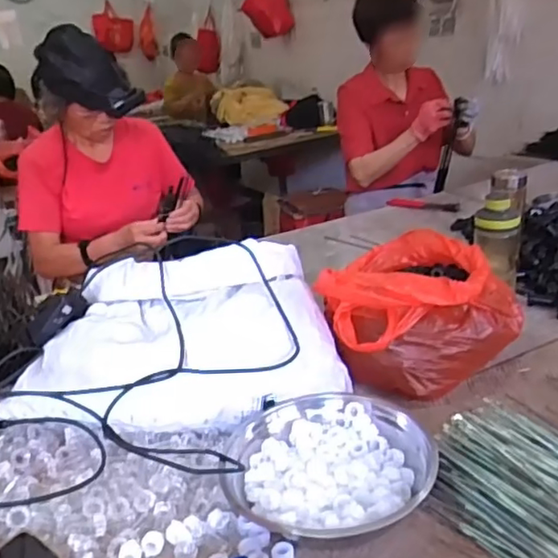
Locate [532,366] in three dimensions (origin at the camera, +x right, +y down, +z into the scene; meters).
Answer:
(0.370, 0.127, 0.888)

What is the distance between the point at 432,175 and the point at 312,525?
1.721 metres

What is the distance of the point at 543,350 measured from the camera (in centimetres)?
92.3

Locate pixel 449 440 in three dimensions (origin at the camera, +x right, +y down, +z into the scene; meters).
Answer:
(0.194, 0.183, 0.689)

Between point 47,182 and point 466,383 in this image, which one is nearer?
point 466,383

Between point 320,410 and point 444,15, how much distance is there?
2.370 m

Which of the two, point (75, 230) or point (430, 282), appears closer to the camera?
point (430, 282)

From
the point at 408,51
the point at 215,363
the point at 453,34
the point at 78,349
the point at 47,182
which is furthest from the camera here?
the point at 453,34

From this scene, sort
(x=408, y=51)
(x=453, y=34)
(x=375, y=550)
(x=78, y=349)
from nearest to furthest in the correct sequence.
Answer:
(x=375, y=550), (x=78, y=349), (x=408, y=51), (x=453, y=34)

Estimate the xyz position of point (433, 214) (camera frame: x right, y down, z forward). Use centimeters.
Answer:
(40.6, -17.0, 159.3)

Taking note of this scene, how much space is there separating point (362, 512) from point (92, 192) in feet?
4.152

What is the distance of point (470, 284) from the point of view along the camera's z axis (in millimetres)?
838

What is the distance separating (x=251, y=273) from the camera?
0.843 m

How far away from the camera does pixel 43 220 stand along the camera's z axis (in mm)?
1564

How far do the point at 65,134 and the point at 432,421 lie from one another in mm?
1256

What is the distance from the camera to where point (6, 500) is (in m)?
0.682

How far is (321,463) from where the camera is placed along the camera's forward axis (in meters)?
0.664

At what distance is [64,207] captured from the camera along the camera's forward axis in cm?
158.0

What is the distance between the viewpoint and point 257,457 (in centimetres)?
68.6

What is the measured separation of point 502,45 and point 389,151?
0.826 meters

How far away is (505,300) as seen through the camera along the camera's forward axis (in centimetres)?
88.6

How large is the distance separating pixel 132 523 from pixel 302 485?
18.4 centimetres
